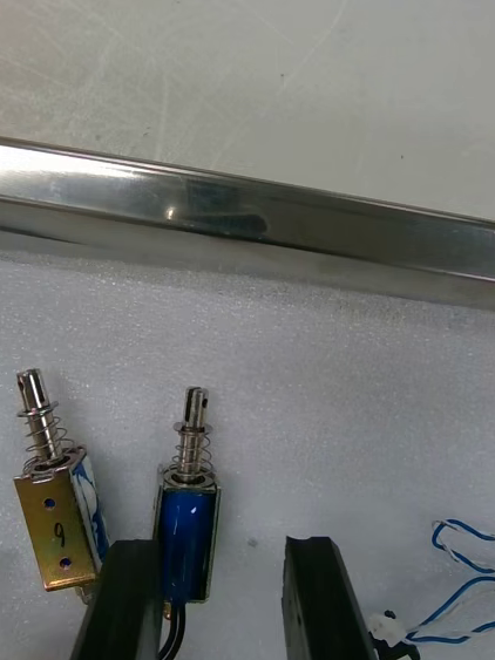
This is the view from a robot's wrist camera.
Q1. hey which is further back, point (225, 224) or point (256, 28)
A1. Point (256, 28).

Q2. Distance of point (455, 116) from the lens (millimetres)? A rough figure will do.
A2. 123 mm.

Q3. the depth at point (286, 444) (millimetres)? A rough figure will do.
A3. 126 mm.

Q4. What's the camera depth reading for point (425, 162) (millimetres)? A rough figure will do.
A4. 123 mm.

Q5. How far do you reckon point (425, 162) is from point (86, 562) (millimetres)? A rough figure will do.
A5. 132 mm.

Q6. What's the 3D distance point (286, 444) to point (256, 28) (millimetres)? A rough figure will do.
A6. 108 mm.

